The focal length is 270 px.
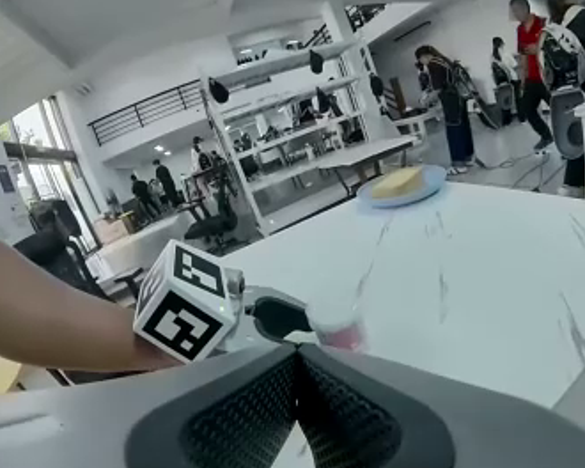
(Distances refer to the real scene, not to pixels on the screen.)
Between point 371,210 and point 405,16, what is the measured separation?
18.598ft

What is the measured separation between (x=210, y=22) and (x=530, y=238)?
12.193 ft

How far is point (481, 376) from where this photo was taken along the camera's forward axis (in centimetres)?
20.0

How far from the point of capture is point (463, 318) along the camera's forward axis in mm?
269

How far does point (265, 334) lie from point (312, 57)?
118.70 inches

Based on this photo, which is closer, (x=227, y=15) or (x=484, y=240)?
(x=484, y=240)

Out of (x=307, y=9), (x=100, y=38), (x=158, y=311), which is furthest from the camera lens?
(x=307, y=9)

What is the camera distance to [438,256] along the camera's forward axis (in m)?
0.395

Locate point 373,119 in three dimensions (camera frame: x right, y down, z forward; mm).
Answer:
(1016, -1440, 3105)

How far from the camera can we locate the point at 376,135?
301.1 centimetres

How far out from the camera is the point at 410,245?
45.9 cm

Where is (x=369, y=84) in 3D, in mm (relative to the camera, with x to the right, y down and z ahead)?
(1024, -1997, 3170)

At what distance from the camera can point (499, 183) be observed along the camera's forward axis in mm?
2157

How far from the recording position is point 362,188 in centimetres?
77.6

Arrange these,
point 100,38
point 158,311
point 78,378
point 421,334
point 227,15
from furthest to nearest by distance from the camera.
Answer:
point 227,15, point 100,38, point 78,378, point 421,334, point 158,311

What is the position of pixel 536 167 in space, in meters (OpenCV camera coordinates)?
(2.498, -0.647, 2.094)

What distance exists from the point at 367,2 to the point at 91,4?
3658 mm

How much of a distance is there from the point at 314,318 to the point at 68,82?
12.717 feet

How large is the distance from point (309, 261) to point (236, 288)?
1.003 feet

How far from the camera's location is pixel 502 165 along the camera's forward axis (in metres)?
2.479

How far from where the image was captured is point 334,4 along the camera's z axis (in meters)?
2.902

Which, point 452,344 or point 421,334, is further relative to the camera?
point 421,334

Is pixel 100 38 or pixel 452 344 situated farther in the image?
pixel 100 38
